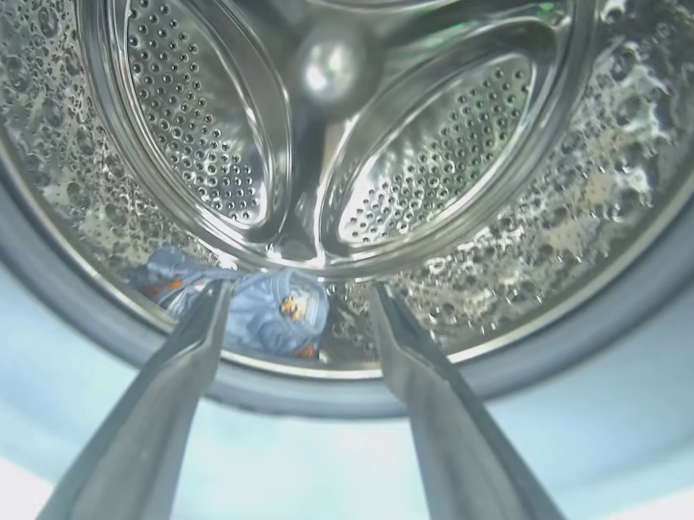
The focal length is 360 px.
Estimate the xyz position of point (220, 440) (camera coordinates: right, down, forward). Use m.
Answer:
(-0.061, 0.087, 0.169)

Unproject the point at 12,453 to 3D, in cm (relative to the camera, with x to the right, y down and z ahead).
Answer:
(-13.1, 7.7, 12.5)

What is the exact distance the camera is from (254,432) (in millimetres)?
174

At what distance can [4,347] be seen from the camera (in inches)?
5.27

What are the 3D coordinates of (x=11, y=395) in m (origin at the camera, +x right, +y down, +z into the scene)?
(-0.134, 0.055, 0.128)

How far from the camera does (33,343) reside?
145 mm

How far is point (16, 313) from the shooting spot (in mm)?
145

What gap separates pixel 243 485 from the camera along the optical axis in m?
0.157

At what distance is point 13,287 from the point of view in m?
0.148

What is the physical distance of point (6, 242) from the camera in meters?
0.152

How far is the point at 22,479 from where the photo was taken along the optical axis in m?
0.130

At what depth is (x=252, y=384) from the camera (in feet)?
0.635
